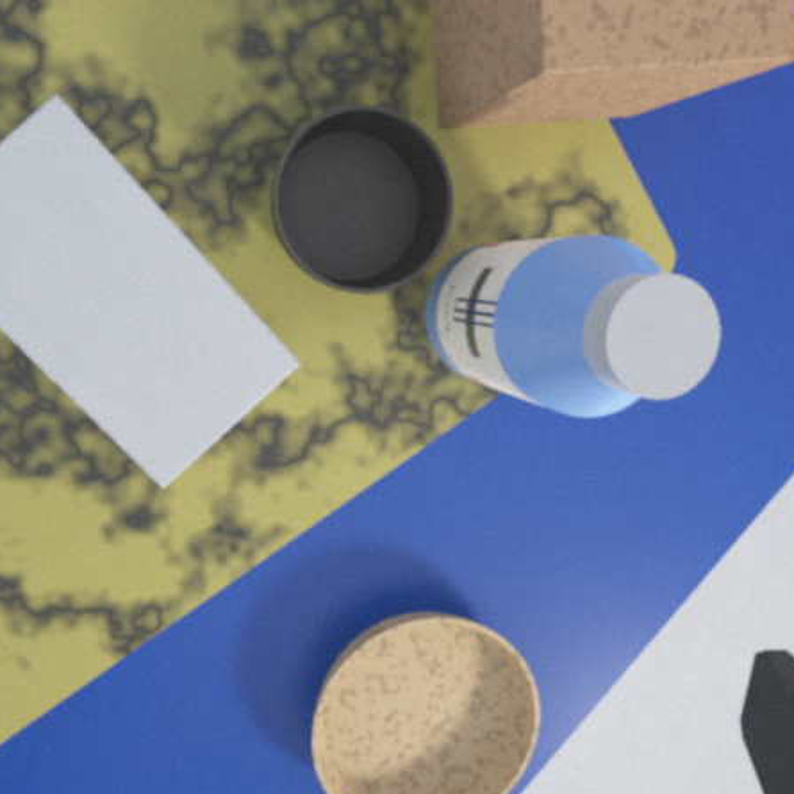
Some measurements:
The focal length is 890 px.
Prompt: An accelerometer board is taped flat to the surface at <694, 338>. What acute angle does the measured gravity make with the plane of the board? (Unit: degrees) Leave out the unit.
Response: 90

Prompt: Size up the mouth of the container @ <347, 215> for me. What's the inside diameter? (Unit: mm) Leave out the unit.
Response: 55

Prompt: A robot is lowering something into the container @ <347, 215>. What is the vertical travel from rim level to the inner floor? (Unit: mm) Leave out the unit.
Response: 28

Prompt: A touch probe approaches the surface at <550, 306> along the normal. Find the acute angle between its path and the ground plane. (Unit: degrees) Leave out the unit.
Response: 27

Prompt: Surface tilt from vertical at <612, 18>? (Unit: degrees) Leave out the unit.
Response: 90

